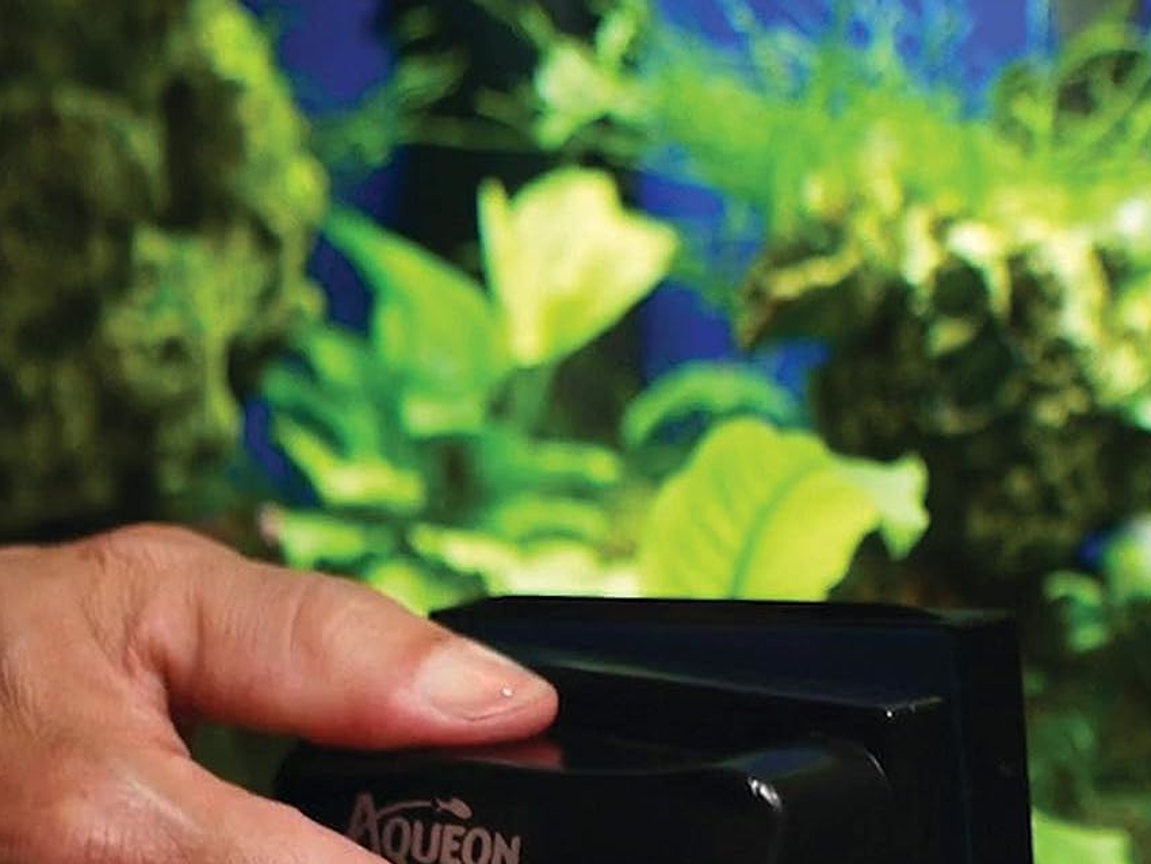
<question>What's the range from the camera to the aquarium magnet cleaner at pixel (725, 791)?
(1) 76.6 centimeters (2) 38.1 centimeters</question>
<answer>2</answer>
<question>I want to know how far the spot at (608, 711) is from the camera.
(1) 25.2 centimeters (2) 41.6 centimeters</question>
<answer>2</answer>
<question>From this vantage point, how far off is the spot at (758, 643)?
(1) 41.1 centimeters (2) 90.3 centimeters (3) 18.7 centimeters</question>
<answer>1</answer>
